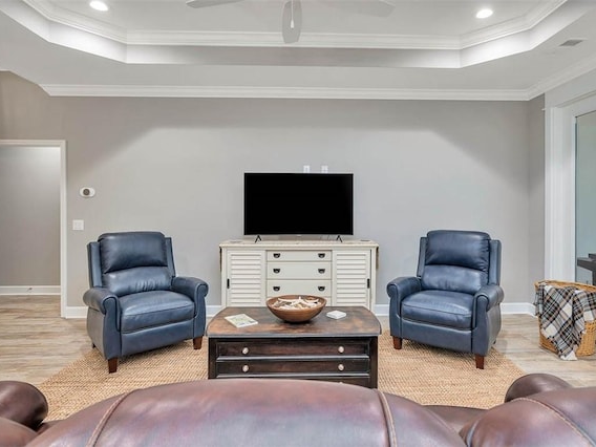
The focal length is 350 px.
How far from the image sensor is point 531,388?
1.23 metres

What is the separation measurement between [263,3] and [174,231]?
2.68 m

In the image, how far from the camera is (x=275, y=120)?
4.31m

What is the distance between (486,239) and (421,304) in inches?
37.7

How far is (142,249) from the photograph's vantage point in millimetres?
3486

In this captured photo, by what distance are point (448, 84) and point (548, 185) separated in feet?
5.31

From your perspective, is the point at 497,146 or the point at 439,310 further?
the point at 497,146

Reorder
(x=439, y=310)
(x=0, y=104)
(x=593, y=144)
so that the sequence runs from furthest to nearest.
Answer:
(x=0, y=104) → (x=593, y=144) → (x=439, y=310)

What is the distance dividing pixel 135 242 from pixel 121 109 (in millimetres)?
1842

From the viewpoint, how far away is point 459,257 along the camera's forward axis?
339cm

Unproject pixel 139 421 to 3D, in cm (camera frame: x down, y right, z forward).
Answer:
(29, -23, 53)

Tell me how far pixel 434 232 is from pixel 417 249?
31.1 inches

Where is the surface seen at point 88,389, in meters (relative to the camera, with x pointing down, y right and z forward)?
(1.17, -1.47, 2.56)

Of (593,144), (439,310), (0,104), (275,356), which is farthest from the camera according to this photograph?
(0,104)

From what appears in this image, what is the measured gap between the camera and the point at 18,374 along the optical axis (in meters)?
2.85

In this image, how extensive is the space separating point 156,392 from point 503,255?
15.4 feet

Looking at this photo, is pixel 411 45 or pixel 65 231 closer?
pixel 411 45

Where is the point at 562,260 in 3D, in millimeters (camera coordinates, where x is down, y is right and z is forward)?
(418, 2975, 3867)

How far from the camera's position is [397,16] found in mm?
3006

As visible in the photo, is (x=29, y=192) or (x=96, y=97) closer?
(x=96, y=97)

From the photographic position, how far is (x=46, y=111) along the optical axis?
4317mm

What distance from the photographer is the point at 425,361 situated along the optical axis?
2.94 metres

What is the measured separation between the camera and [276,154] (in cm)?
433
